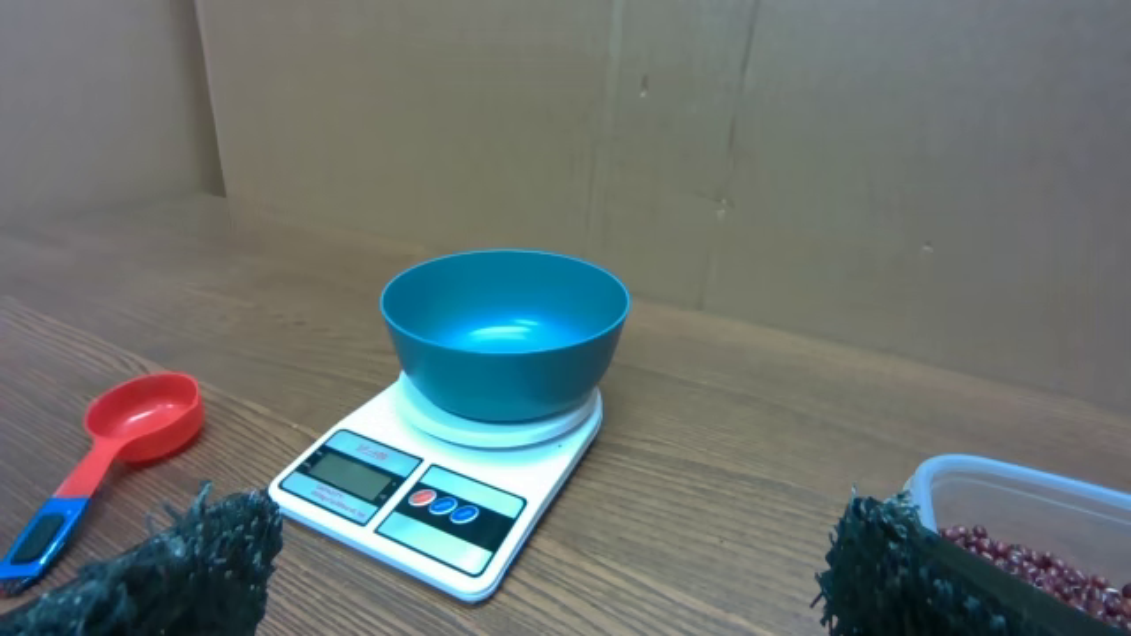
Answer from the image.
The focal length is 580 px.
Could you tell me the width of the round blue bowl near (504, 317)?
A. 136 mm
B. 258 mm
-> A
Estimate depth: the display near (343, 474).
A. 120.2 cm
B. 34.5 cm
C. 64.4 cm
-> B
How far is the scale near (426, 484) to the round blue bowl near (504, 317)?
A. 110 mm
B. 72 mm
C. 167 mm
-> C
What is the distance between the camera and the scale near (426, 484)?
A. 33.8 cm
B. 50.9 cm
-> A
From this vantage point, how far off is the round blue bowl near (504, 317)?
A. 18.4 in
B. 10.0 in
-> A
